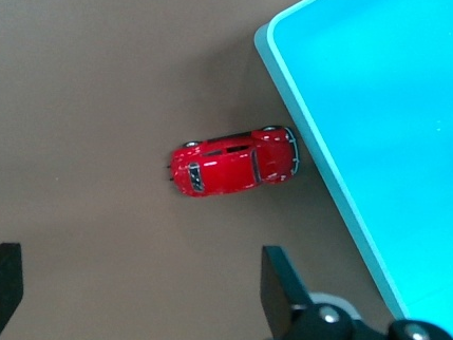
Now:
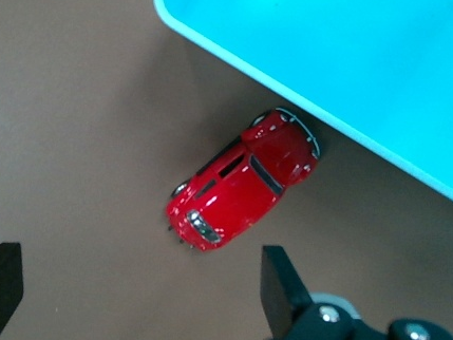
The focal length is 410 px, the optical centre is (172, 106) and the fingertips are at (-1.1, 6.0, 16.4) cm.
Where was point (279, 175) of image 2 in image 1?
[263, 171]
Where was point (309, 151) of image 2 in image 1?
[290, 167]
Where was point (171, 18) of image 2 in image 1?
[272, 40]
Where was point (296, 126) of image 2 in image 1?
[291, 146]
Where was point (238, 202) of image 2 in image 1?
[226, 174]
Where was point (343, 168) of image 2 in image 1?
[303, 189]
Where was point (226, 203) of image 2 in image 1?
[219, 170]
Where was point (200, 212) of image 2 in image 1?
[199, 166]
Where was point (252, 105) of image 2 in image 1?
[270, 115]
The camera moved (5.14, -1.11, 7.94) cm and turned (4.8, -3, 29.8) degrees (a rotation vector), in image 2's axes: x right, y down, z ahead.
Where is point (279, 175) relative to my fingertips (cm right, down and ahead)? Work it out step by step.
Same point in image 1: (263, 171)
Lens distortion: small
Without the rotation = (263, 171) rotated by (-4.8, 3, -29.8) degrees = (316, 145)
Parallax in x = 316 - 279 = 37 px
Pixels from centre = 316 - 172 = 144 px
Depth = (focal length * move right - pixels from centre * move ahead) / parallax = (410 * 5.14 - 144 * 7.94) / 37 = (2107.4 - 1143.36) / 37 = 964.04 / 37 = 26.1 cm
Right of the camera = (x - centre x) * depth / focal length = (279 - 172) * 26.1 / 410 = 6.8 cm
Down from the camera = (y - centre y) * depth / focal length = (175 - 106) * 26.1 / 410 = 4.4 cm
Offset = (right, down, depth) - fingertips = (6.8, 4.4, 26.1) - (-1.1, 6.0, 16.4) = (7.9, -1.6, 9.7) cm
Between the fingers? no
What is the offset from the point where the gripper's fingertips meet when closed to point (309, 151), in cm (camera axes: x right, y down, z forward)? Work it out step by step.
Same point in image 1: (290, 167)
Lens distortion: small
Without the rotation = (290, 167) rotated by (-4.8, 3, -29.8) degrees = (338, 128)
Parallax in x = 338 - 309 = 29 px
Pixels from centre = 338 - 172 = 166 px
Depth = (focal length * move right - pixels from centre * move ahead) / parallax = (410 * 5.14 - 166 * 7.94) / 29 = (2107.4 - 1318.04) / 29 = 789.36 / 29 = 27.2 cm
Right of the camera = (x - centre x) * depth / focal length = (309 - 172) * 27.2 / 410 = 9.1 cm
Down from the camera = (y - centre y) * depth / focal length = (151 - 106) * 27.2 / 410 = 3.0 cm
Offset = (right, down, depth) - fingertips = (9.1, 3.0, 27.2) - (-1.1, 6.0, 16.4) = (10.2, -3.0, 10.8) cm
Between the fingers? no
